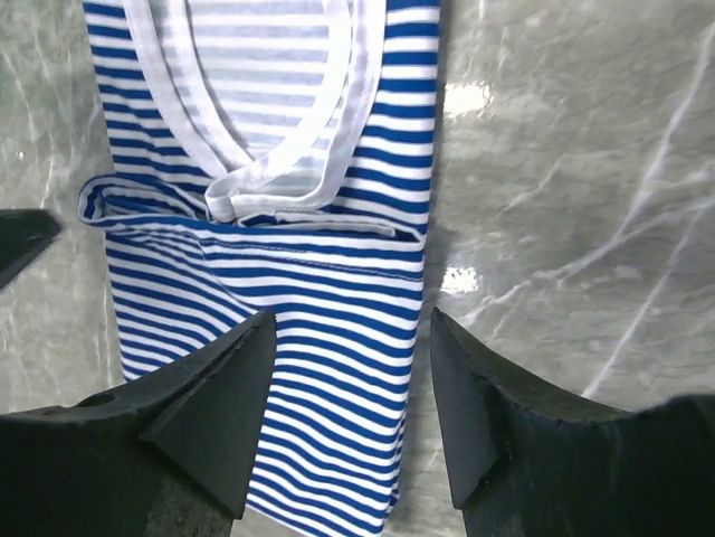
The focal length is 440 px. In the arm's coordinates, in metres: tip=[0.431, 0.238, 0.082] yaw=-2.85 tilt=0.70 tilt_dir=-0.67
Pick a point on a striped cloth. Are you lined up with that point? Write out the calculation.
Striped cloth: pixel (336, 269)
Where the gripper would land if lowered vertically: (400, 280)
Offset right in the picture ≈ -0.031 m
Offset up in the picture ≈ 0.001 m
Picture right, in the arm's axes = (cos(yaw), sin(yaw)) = (cos(-2.85), sin(-2.85)) = (-0.958, -0.287)
Picture up, in the arm's axes = (-sin(yaw), cos(yaw)) = (0.287, -0.958)
Move = offset right × picture right + offset up × picture up = -0.031 × (-0.958, -0.287) + 0.001 × (0.287, -0.958) = (0.030, 0.008) m
Target = tip + move = (0.431, 0.238) + (0.030, 0.008) = (0.461, 0.246) m
Length of the move = √(0.030² + 0.008²) = 0.031 m
Lined up (within 0.02 m)? 0.031 ≥ 0.02, so no
